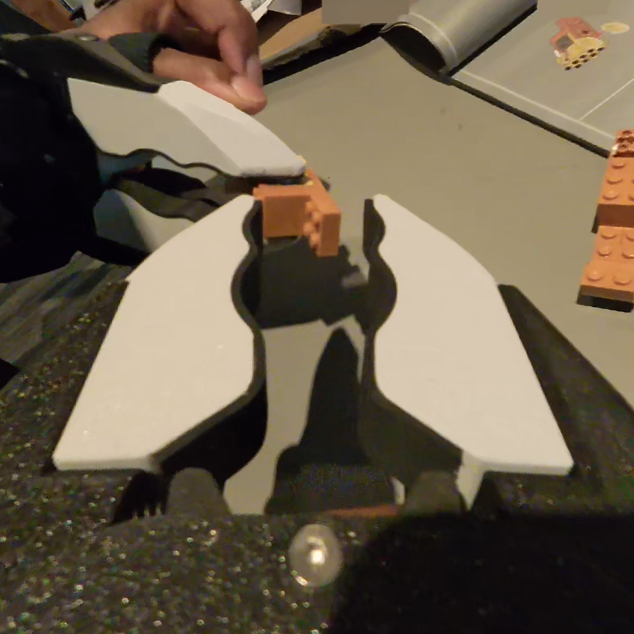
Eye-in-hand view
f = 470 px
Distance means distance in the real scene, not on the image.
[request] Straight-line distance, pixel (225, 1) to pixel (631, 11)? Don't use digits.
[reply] Eight inches
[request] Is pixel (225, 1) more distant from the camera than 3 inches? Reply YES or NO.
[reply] YES
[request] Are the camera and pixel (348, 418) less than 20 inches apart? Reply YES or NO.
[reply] YES
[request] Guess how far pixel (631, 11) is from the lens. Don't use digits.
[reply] Nine inches
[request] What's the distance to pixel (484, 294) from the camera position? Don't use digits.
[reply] Four inches
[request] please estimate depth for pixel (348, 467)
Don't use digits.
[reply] Eight inches
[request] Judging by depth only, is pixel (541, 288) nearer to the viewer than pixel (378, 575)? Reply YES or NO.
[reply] NO
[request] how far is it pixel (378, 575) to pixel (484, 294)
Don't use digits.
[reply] Two inches
